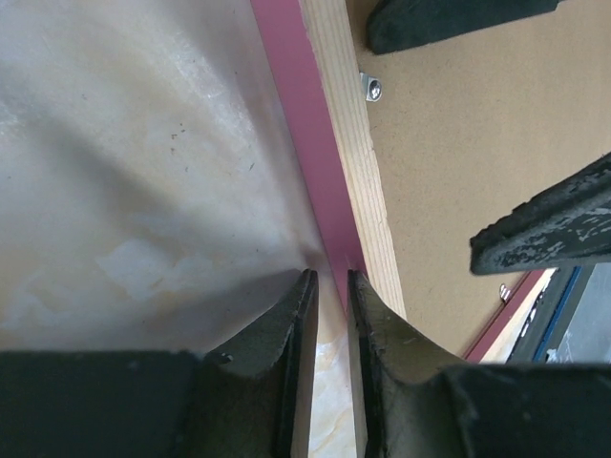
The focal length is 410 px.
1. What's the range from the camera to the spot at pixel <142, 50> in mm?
The spot at pixel <142, 50> has a depth from the camera of 97 mm.
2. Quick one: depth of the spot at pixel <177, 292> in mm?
Seen from the camera, the spot at pixel <177, 292> lies at a depth of 119 mm.
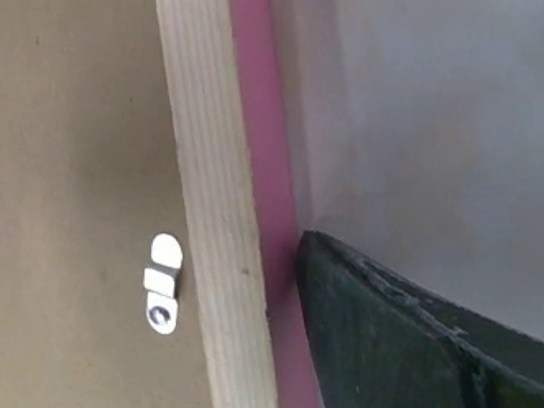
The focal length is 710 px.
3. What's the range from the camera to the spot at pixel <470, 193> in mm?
The spot at pixel <470, 193> has a depth from the camera of 141 mm.
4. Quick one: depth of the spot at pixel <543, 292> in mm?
Seen from the camera, the spot at pixel <543, 292> lies at a depth of 141 mm.
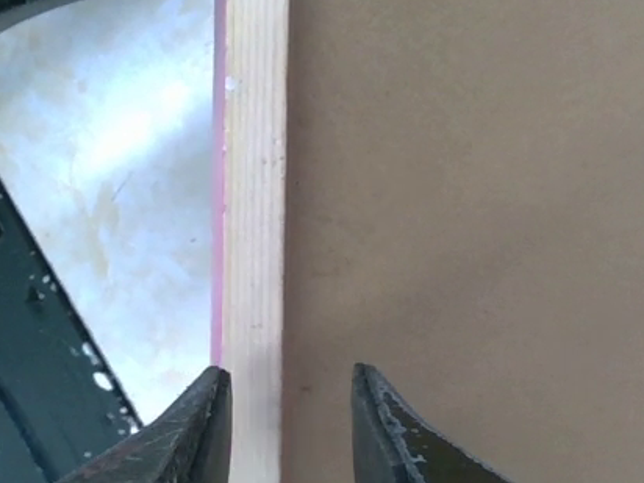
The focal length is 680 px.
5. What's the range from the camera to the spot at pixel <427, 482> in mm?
The spot at pixel <427, 482> has a depth from the camera of 82 mm.
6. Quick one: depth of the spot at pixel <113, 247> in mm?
Seen from the camera, the spot at pixel <113, 247> lies at a depth of 360 mm.
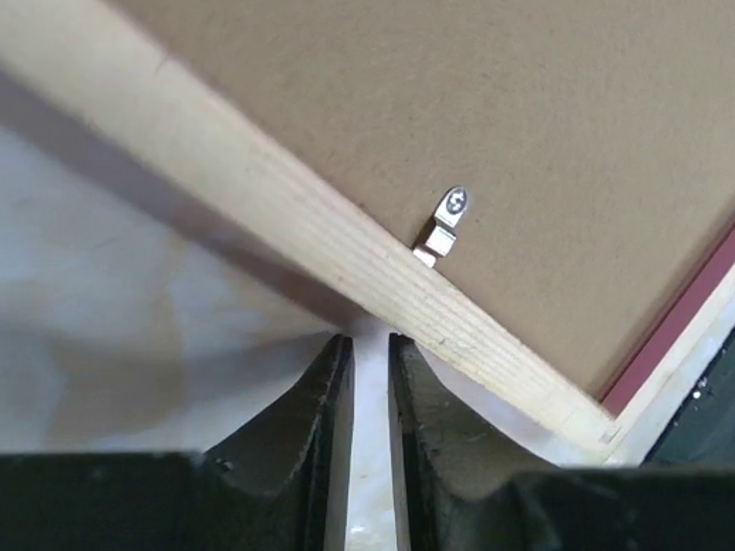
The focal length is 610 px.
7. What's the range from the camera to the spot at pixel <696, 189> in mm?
The spot at pixel <696, 189> has a depth from the camera of 193 mm.
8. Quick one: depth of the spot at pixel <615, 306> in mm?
Seen from the camera, the spot at pixel <615, 306> lies at a depth of 199 mm.
